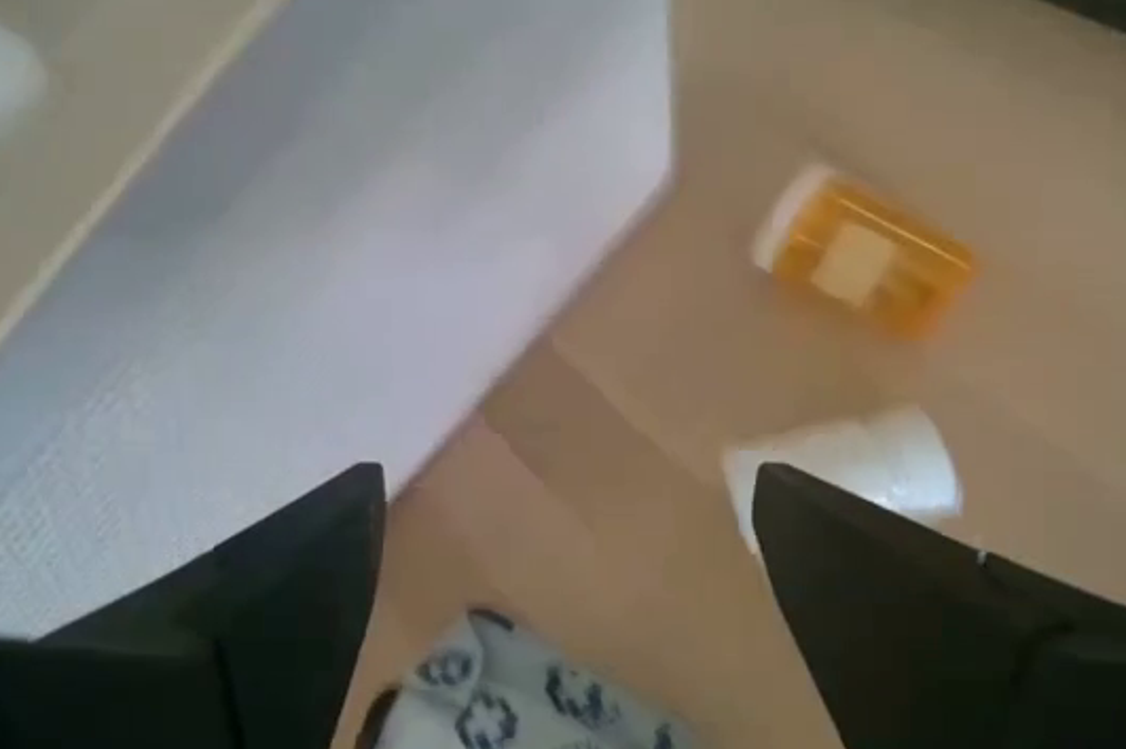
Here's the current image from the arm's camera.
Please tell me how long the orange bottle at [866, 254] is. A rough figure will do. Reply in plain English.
Measured along its longest side, the orange bottle at [866, 254] is about 72 millimeters.
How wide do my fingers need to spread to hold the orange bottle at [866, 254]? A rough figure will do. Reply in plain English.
Edge to edge, the orange bottle at [866, 254] spans 39 millimeters.
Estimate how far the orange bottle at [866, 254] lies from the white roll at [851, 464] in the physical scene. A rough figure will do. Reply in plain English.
The orange bottle at [866, 254] lies at a distance from the white roll at [851, 464] of about 84 millimeters.
